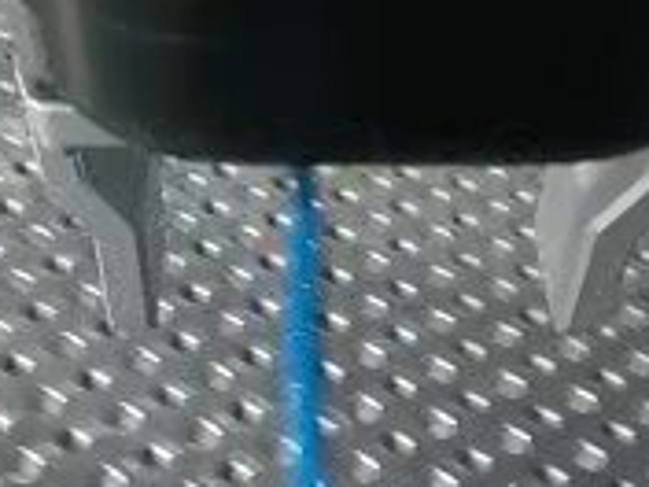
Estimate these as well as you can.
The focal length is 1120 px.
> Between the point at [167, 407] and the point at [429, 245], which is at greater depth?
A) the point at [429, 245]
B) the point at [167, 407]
A
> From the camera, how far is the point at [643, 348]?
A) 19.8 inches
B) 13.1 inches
B
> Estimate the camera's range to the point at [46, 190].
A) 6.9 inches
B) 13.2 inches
B
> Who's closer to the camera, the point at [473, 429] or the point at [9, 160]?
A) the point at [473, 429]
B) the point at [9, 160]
A
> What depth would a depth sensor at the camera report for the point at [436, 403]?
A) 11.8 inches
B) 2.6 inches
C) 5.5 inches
A
